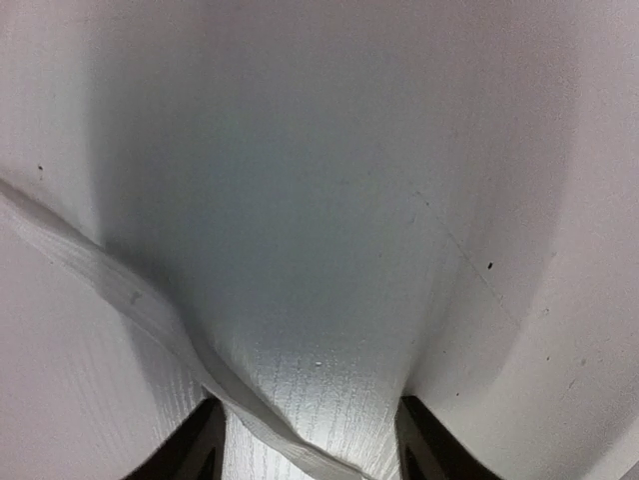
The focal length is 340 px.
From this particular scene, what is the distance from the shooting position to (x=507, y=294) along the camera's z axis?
78 mm

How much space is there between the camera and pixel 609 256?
0.074 m

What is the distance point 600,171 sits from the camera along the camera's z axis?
0.210 feet

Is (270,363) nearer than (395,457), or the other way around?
(270,363)

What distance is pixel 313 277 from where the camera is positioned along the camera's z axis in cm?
7.4

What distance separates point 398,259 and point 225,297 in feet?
0.131

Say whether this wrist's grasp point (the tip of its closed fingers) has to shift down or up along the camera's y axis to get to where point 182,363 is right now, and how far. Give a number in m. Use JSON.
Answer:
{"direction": "up", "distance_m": 0.019}

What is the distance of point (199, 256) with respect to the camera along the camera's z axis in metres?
0.072

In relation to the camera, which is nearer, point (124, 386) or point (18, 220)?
point (18, 220)

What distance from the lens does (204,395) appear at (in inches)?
3.56

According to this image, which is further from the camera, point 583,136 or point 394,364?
point 394,364

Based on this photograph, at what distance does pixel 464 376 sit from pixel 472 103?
0.245 feet

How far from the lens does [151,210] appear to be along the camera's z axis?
2.66 inches

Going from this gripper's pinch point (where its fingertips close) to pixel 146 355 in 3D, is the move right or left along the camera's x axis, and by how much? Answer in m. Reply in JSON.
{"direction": "left", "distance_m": 0.045}

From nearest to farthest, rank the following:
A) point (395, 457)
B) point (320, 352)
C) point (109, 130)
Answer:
1. point (109, 130)
2. point (320, 352)
3. point (395, 457)

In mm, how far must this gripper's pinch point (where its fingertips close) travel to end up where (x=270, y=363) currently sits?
24

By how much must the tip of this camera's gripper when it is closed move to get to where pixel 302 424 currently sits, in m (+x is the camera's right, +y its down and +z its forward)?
(-0.003, 0.005, 0.002)

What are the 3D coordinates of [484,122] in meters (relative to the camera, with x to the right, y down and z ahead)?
(0.035, -0.024, 0.061)

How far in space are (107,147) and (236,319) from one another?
49 millimetres

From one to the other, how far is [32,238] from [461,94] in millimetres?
107

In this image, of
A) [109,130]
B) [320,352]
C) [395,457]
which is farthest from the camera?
[395,457]

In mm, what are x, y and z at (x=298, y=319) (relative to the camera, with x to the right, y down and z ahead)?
(-3, 18, 79)

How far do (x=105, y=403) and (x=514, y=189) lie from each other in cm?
13.7

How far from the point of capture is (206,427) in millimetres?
78

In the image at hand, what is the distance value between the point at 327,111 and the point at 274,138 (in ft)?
0.037

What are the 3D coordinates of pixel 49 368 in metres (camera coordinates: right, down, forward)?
(-0.091, 0.044, 0.089)

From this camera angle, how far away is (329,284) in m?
0.075
